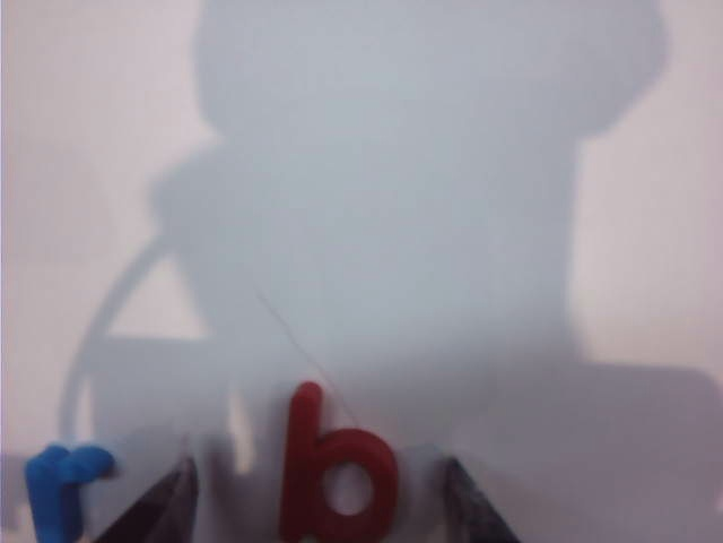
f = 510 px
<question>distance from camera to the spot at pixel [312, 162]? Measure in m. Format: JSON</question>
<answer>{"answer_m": 0.095}</answer>
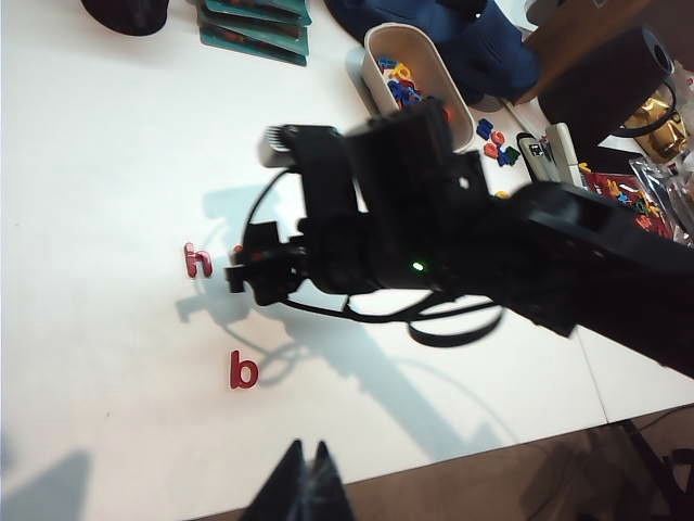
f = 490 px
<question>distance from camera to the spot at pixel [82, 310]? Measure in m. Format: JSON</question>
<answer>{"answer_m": 0.392}</answer>
